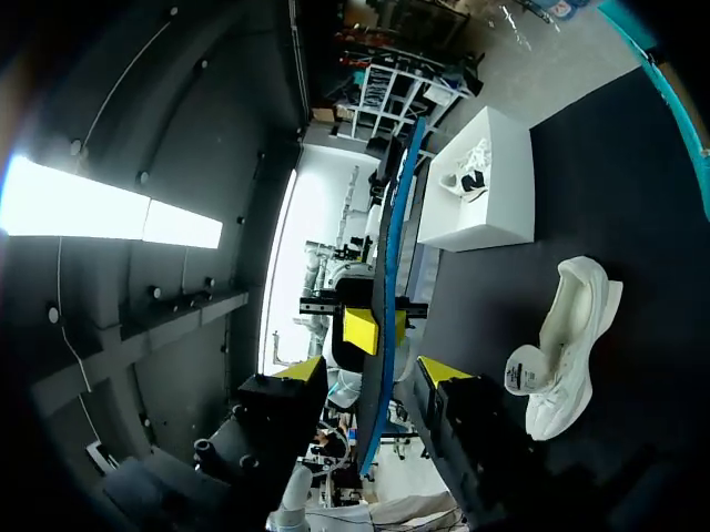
Seen from the camera, which is farther off, the spot at x=194, y=274 or the spot at x=232, y=283?
A) the spot at x=232, y=283 B) the spot at x=194, y=274
Answer: A)
How far is the spot at x=415, y=346 from me, looking through this camera?
A) 189 cm B) 95 cm
Answer: B)
Could you figure out which of the spot at x=236, y=178 and the spot at x=195, y=263 is farther away?
A) the spot at x=195, y=263 B) the spot at x=236, y=178
Answer: B)
What is the depth value of the spot at x=196, y=172?
A) 441 cm B) 835 cm C) 123 cm D) 233 cm
Answer: D)
Estimate the distance between the camera and the spot at x=282, y=237.
A) 319 cm B) 913 cm C) 643 cm D) 453 cm
Answer: D)
